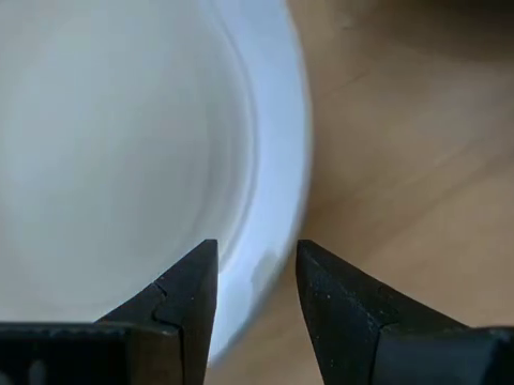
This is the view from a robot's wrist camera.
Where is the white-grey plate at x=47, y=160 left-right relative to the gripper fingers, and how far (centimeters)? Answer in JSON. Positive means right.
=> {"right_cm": -8.3}
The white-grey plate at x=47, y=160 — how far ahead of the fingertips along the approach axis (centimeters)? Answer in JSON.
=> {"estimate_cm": 3.7}
